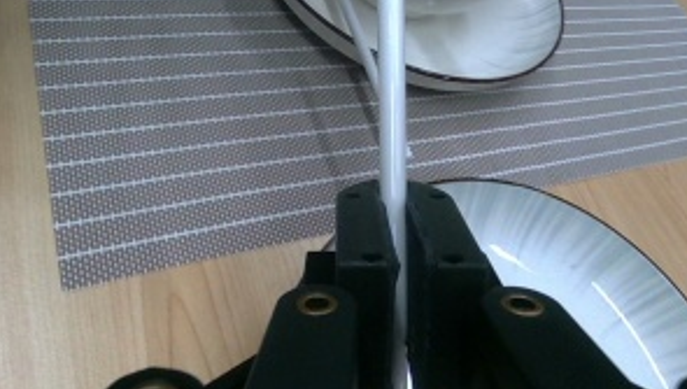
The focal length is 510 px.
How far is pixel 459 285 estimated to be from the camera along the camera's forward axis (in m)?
0.073

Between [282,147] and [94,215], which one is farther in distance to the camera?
[282,147]

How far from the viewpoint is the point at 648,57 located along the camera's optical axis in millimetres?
354

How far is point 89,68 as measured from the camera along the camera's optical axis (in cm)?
21.7

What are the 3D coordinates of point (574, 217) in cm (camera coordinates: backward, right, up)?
(-20.6, 9.4, -0.9)

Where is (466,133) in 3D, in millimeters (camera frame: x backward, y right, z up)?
(-264, 64, 31)

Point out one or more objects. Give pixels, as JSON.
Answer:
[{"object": "long white spoon", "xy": [392, 98]}]

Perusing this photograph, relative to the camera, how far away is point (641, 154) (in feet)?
0.982

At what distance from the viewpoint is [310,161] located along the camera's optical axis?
227mm

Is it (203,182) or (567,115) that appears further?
(567,115)

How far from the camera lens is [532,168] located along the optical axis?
0.266m

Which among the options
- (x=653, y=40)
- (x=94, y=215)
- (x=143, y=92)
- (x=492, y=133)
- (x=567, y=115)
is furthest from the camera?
(x=653, y=40)

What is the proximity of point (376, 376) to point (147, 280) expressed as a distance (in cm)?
12.9

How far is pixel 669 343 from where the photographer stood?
0.653 ft

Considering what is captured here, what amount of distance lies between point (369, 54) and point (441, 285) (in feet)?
0.558

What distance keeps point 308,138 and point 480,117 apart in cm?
10.0

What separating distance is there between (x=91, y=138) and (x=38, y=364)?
0.289 ft

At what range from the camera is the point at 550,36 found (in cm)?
28.2
